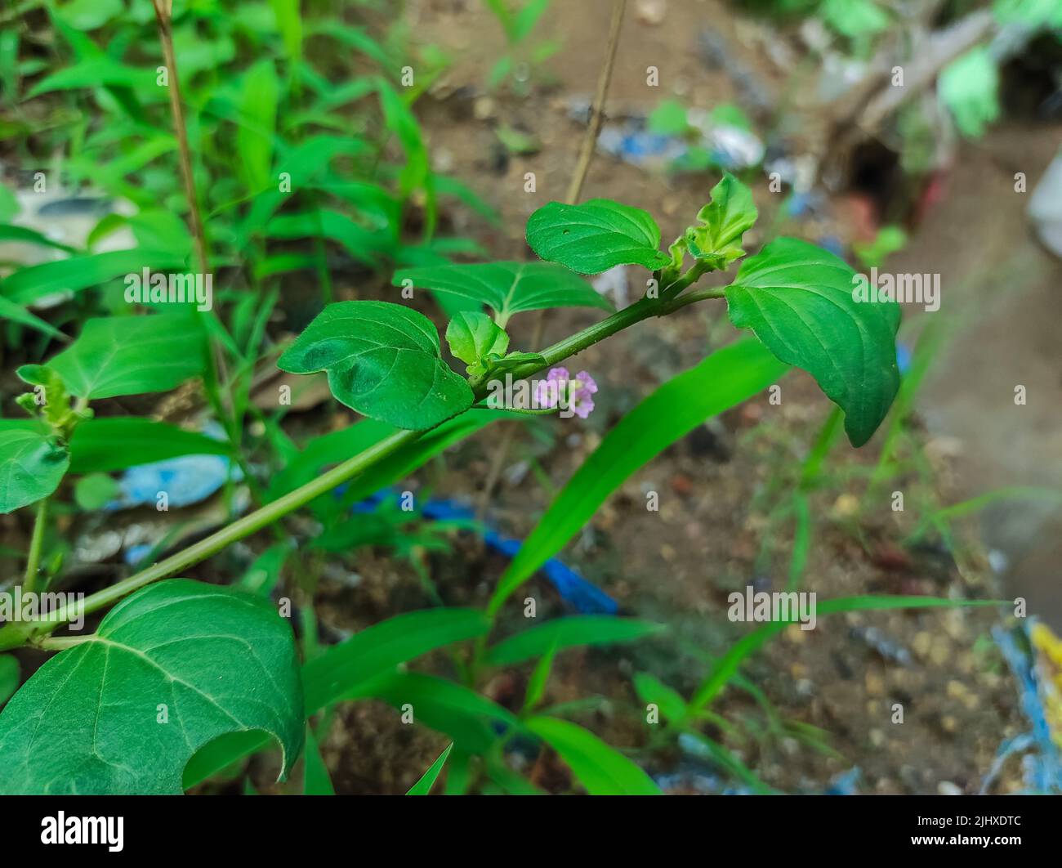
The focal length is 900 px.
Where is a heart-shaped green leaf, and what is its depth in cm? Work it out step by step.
Location: (508, 286)
Edge pixels: (395, 275), (609, 305)
Size in the image = √((609 − 395)² + (305 − 275)²) = 216 px
Physical size ≈ 3.3 cm
Depth = focal length × physical size / size in the image = 900 × 3.3 / 216 = 13.8 cm
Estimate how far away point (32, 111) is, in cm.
28.5
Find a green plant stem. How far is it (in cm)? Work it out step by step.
Location: (329, 476)
Edge pixels: (0, 646), (711, 296)
Size in the image = √((711 − 0)² + (646 − 296)²) = 792 px
Physical size ≈ 10.9 cm
Depth = focal length × physical size / size in the image = 900 × 10.9 / 792 = 12.4 cm
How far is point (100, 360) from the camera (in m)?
0.14
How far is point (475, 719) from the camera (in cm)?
17.0
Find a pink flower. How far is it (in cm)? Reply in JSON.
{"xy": [567, 390], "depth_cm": 12.5}
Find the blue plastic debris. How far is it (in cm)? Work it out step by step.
Location: (509, 548)
Edge pixels: (341, 486), (617, 608)
Size in the image = √((617 − 341)² + (608 − 486)²) = 302 px
Physical size ≈ 7.7 cm
Depth = focal length × physical size / size in the image = 900 × 7.7 / 302 = 22.9 cm
